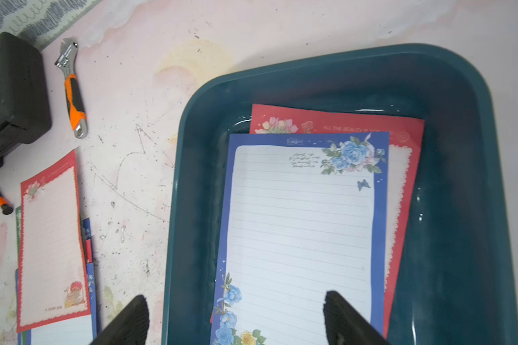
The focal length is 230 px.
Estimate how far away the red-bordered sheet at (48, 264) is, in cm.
37.8
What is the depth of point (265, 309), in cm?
24.4
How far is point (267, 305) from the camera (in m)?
0.244
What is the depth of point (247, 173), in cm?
27.2
